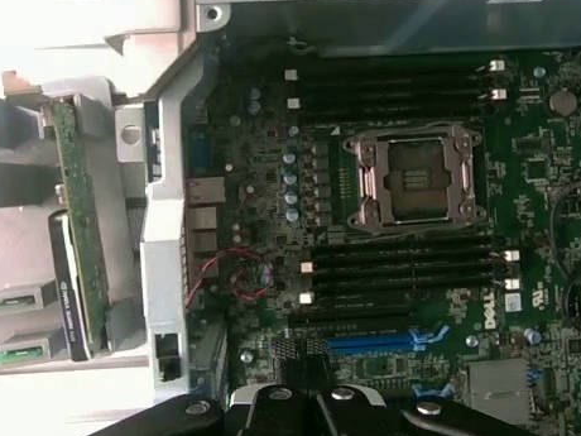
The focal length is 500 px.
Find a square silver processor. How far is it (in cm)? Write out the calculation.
Location: (418, 186)
Edges: (360, 183), (472, 176)
Size in the image = √((472 − 360)² + (183 − 176)²) = 112 px
Real size ≈ 8.2 cm
Distance = focal length × real size / size in the image = 500 × 8.2 / 112 = 36.6 cm
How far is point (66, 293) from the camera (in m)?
0.29
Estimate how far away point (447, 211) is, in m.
0.36
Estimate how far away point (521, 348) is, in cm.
36.4
